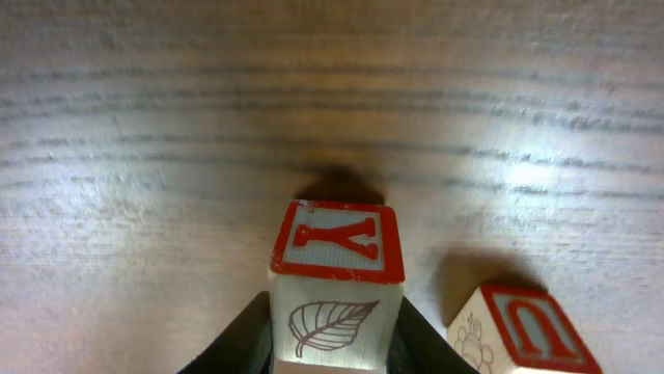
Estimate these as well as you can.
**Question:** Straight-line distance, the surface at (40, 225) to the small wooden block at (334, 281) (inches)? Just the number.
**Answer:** 3.8

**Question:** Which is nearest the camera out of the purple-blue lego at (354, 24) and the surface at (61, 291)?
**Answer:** no purple-blue lego in view

